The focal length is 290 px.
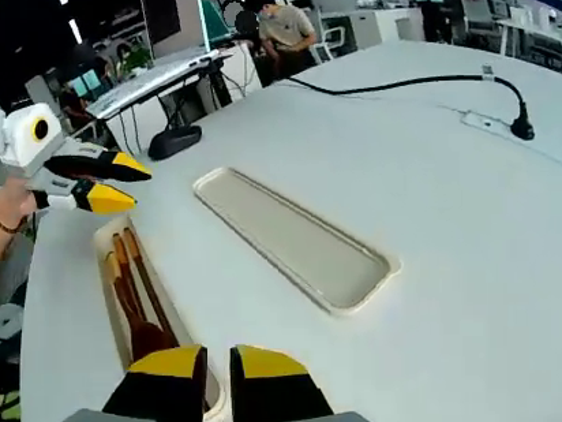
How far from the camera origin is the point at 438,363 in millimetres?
125

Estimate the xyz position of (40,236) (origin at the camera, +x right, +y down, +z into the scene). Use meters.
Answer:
(-0.385, 0.042, 0.345)

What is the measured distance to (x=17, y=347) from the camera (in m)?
0.28

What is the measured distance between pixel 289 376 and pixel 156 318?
148 mm

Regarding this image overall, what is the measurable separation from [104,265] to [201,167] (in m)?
0.18

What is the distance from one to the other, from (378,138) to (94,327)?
35.0 centimetres

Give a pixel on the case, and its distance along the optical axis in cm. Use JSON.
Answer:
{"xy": [104, 249], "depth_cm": 26.8}

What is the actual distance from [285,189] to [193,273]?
122mm

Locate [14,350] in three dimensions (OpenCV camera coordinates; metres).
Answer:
(-0.430, 0.241, 0.281)

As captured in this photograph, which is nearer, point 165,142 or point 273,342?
point 273,342

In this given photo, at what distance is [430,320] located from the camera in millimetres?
147

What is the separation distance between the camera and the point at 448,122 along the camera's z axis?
0.32 metres

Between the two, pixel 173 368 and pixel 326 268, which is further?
pixel 326 268

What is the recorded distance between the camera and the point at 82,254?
27.8cm

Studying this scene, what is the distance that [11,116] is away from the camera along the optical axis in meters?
0.19

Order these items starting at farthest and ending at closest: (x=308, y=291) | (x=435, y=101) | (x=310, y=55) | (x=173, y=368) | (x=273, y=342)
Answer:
(x=310, y=55), (x=435, y=101), (x=308, y=291), (x=273, y=342), (x=173, y=368)

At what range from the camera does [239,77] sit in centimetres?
180.0

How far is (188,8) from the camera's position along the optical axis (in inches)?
17.45
